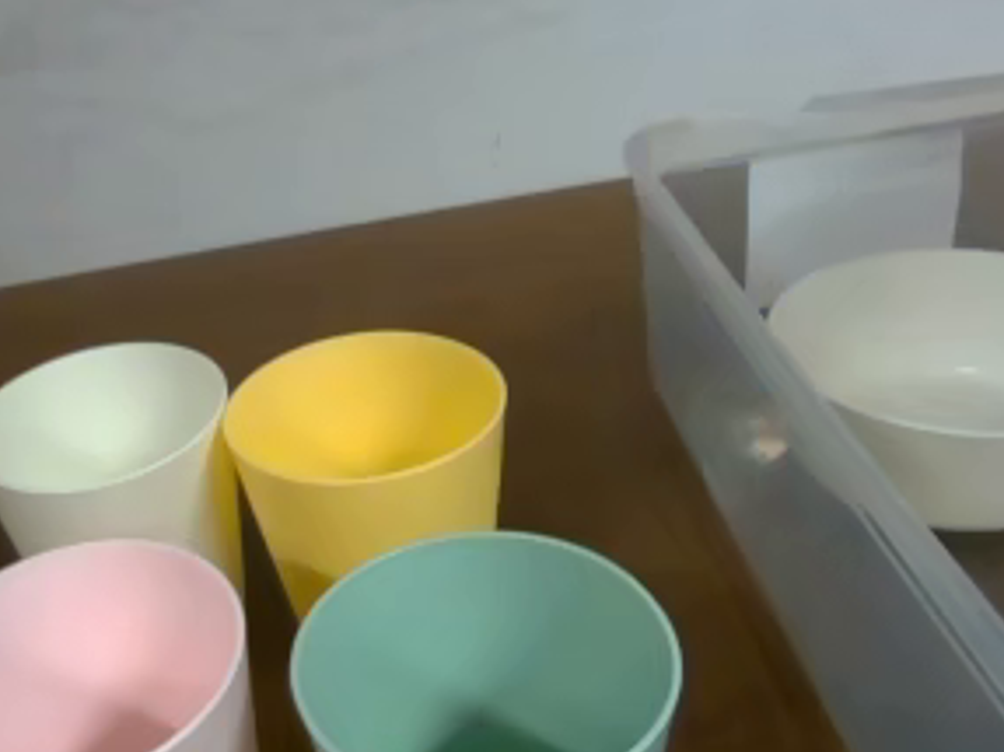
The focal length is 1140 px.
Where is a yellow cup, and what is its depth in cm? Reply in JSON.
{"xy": [372, 410], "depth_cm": 34.6}
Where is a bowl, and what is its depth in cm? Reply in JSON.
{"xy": [991, 362], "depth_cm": 39.5}
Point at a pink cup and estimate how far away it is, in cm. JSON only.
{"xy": [75, 676], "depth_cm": 28.3}
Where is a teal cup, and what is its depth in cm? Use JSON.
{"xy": [488, 648], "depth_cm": 26.9}
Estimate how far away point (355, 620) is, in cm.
24.9
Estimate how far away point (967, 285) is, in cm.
39.2
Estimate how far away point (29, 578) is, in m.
0.27
